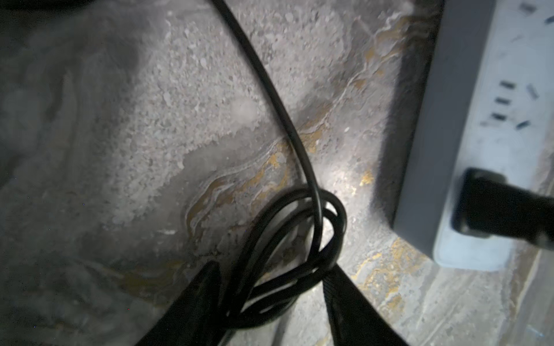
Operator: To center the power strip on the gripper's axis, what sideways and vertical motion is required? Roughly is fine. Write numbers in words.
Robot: Right by ninety millimetres and up by sixty-nine millimetres
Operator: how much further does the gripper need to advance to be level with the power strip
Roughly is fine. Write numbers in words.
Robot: Nineteen millimetres
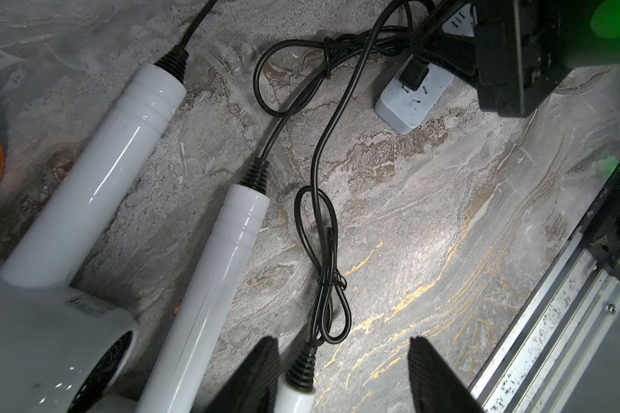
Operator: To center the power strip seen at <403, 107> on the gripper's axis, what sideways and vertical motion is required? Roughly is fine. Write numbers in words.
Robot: Right by fifty-two millimetres and up by fifty millimetres
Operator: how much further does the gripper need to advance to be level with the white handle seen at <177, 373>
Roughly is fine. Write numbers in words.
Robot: Fifty-one millimetres
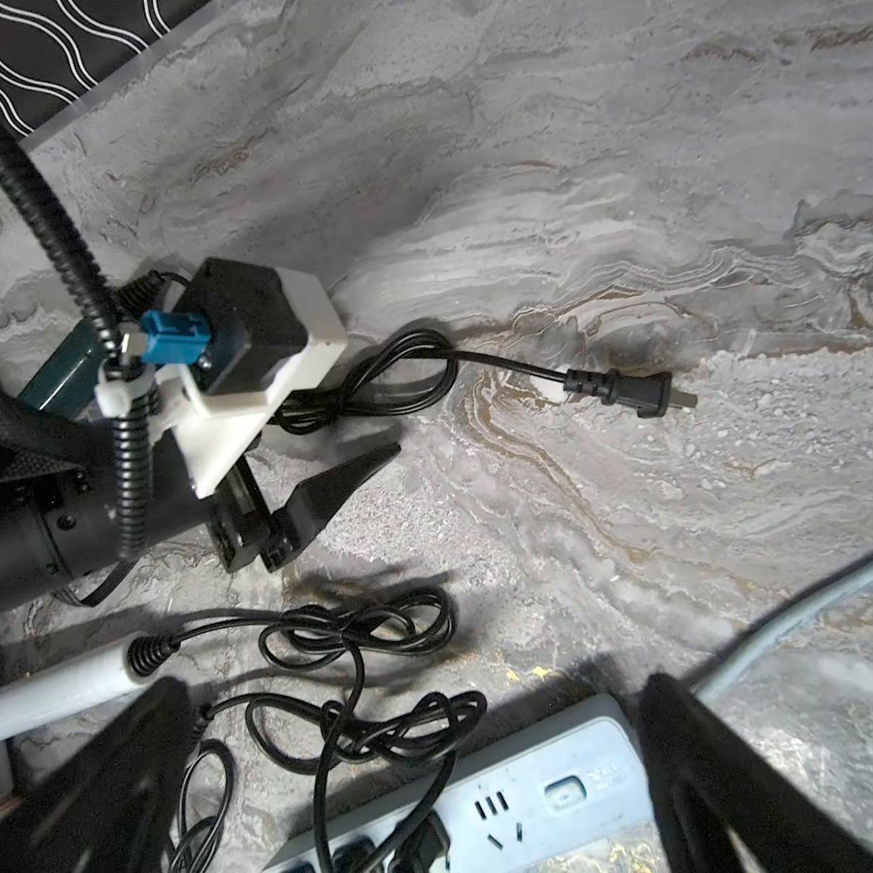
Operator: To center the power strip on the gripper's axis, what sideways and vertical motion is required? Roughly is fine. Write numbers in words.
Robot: Right by sixty-two millimetres and down by one hundred fifty-four millimetres
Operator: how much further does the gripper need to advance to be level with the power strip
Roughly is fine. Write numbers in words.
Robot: Seventy-two millimetres
